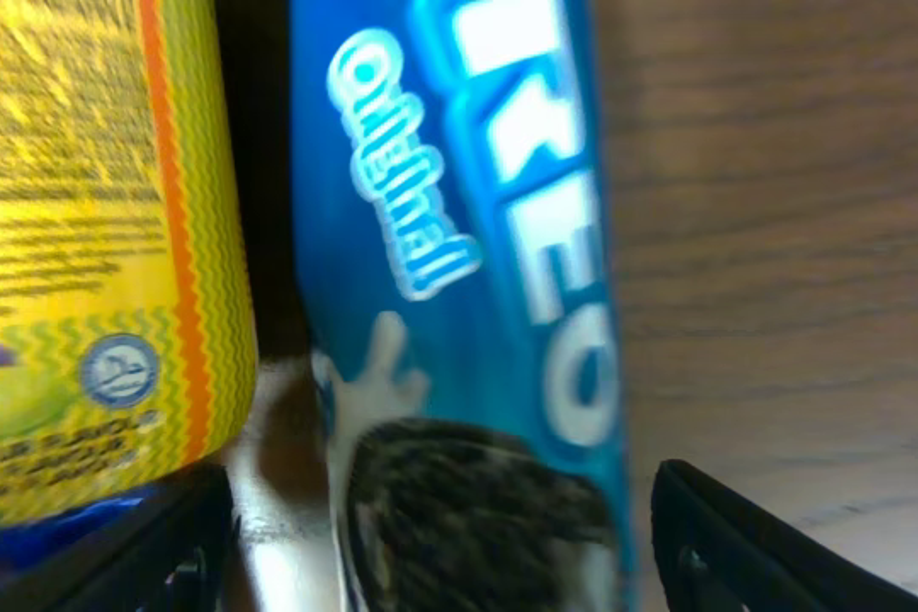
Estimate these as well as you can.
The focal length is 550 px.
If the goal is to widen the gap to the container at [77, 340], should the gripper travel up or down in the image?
down
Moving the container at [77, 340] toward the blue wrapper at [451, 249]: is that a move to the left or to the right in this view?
right
